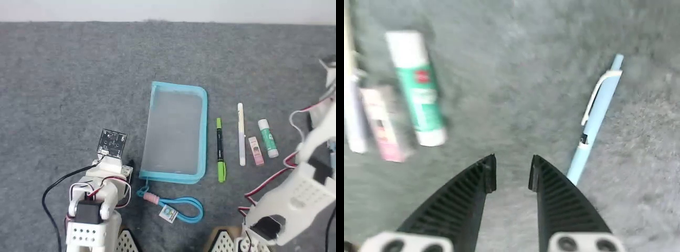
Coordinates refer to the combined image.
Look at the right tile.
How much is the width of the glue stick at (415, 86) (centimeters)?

Maybe 2.5 cm.

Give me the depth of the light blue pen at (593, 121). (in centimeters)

The light blue pen at (593, 121) sits about 19.4 cm away.

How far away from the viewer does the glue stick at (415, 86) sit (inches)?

It's roughly 6.6 in from the lens.

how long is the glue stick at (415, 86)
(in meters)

Roughly 0.086 m.

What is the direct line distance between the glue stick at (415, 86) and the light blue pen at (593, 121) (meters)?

Roughly 0.139 m.

